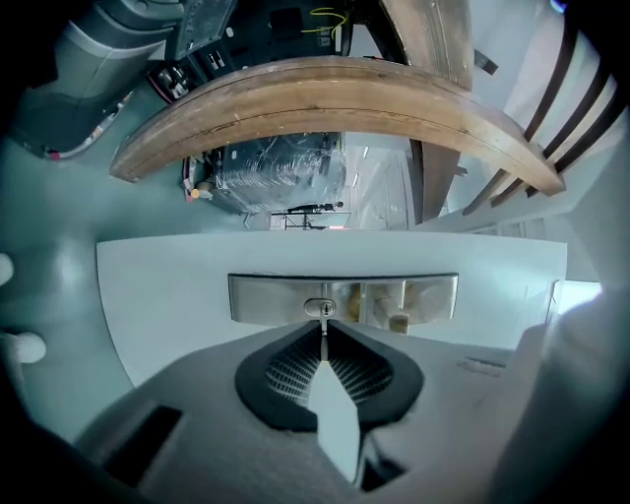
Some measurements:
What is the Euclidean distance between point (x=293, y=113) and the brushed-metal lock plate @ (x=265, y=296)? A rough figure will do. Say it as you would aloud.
Thirty-nine centimetres
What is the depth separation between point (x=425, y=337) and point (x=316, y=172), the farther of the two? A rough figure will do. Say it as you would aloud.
Sixty-two centimetres
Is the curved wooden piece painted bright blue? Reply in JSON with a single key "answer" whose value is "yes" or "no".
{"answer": "no"}
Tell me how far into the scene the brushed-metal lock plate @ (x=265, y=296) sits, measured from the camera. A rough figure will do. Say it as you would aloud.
Seventeen centimetres
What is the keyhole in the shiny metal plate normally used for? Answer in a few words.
Locking and unlocking with a key
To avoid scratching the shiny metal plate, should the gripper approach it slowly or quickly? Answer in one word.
Slowly
